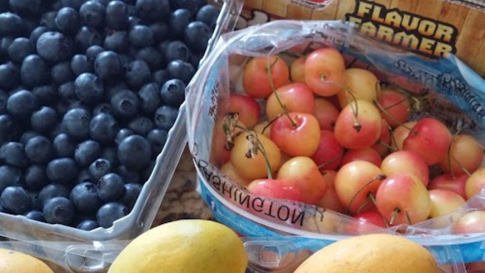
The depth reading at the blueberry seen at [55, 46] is 40.9 cm.
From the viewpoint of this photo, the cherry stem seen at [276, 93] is 39.9 cm away.
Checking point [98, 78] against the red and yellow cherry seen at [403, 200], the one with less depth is the red and yellow cherry seen at [403, 200].
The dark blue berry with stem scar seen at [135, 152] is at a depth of 38.2 cm.
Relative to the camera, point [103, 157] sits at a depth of 39.2 cm.
